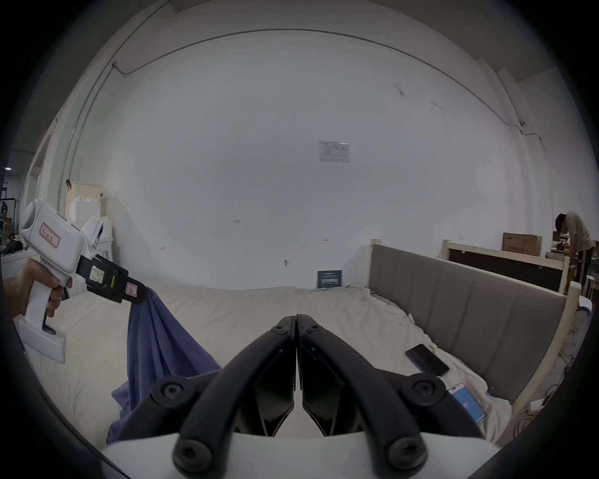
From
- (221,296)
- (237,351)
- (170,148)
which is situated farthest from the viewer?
(170,148)

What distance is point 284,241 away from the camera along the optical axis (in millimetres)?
1195

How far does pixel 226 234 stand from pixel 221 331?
70.9 cm

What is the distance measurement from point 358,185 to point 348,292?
2.445 ft

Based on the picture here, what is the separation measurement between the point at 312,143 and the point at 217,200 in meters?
0.785

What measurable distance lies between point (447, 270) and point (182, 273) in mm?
1577

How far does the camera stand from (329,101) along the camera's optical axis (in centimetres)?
112.4

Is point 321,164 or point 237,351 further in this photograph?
point 321,164

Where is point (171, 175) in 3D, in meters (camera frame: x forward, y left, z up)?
(1.089, 0.998, 0.505)

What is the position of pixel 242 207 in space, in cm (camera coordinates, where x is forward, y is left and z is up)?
(115.7, 39.0, 22.2)

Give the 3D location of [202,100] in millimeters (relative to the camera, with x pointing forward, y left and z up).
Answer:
(1042, 830, 1188)

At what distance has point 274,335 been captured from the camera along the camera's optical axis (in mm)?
81

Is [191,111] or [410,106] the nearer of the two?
[191,111]

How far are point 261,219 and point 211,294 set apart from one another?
0.595 meters

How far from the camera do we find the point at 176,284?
1095mm

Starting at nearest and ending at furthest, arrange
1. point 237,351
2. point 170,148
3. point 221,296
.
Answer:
point 237,351
point 221,296
point 170,148

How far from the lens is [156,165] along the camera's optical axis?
1.066 m

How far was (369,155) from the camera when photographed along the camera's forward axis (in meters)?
1.183

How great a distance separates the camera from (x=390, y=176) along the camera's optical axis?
120.5 centimetres

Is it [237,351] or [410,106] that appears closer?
[237,351]

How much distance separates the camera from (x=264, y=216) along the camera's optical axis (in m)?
1.173

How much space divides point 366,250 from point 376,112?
3.837ft

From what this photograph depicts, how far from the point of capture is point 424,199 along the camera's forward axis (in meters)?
1.239
